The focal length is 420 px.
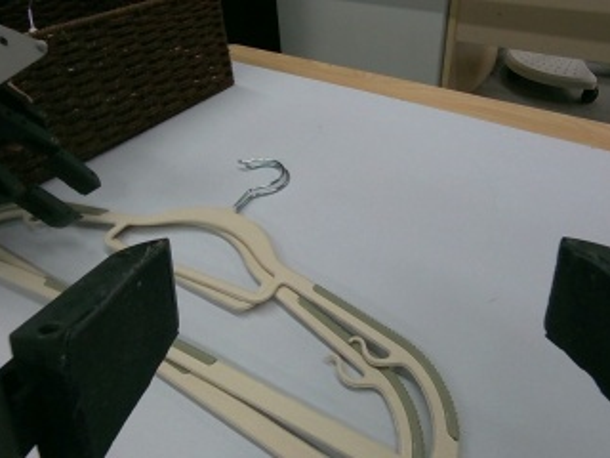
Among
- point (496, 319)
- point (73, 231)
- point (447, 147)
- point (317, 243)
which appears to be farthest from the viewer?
point (447, 147)

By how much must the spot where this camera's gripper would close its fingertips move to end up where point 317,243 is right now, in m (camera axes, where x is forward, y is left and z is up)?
(0.202, 0.004, -0.004)

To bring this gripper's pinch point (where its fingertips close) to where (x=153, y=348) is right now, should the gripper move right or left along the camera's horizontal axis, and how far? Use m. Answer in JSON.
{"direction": "left", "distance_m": 0.044}

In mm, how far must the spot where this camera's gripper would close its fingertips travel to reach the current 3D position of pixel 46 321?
72

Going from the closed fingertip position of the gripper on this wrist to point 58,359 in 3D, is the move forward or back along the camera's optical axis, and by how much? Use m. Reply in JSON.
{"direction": "back", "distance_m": 0.052}

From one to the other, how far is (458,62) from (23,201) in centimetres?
153.1

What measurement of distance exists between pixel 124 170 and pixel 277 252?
204 mm

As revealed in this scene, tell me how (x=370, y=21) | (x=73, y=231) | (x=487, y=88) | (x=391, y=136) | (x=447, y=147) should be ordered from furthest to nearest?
(x=487, y=88), (x=370, y=21), (x=391, y=136), (x=447, y=147), (x=73, y=231)

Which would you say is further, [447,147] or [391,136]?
[391,136]

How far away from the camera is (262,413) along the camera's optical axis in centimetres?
22.3

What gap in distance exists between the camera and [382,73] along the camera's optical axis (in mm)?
1582

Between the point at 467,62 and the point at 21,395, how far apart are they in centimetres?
178.8

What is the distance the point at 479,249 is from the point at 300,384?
6.28 inches

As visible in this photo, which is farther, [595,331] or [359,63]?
[359,63]

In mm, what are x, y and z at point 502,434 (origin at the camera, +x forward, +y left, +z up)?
(200, -98, -102)

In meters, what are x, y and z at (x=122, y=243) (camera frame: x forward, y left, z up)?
(0.335, 0.144, -0.011)

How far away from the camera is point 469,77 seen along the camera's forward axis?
1648 millimetres

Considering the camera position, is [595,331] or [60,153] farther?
[60,153]

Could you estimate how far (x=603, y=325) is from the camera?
0.076 meters

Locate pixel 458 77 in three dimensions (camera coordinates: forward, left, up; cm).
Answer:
(154.5, -58.5, 57.7)

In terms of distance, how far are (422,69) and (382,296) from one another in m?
1.428

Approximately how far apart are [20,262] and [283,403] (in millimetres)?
244

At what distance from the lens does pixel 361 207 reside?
34.1cm

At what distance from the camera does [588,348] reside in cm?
8.1

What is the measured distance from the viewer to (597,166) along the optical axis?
348mm

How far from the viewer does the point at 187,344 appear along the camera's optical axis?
258 mm

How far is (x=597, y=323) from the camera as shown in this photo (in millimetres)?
78
